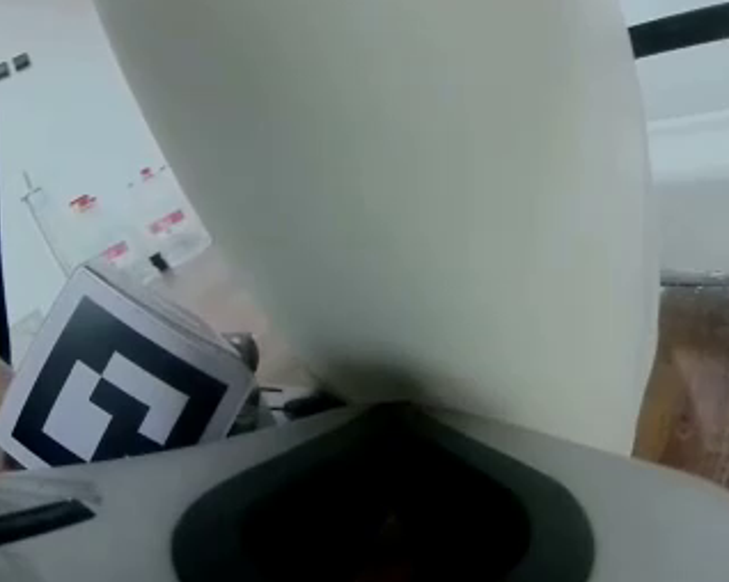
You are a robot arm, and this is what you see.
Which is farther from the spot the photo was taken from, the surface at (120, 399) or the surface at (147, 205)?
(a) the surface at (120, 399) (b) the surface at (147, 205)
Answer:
b
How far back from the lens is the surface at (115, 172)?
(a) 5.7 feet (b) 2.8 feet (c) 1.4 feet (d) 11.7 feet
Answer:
a
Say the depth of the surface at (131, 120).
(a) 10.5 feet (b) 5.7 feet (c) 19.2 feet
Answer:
b
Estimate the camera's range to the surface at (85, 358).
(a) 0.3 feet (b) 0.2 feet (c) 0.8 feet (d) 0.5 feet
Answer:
a
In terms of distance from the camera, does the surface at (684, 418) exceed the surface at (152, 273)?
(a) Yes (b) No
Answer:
b
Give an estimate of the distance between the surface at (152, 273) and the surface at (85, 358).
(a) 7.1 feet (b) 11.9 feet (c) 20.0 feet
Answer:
a
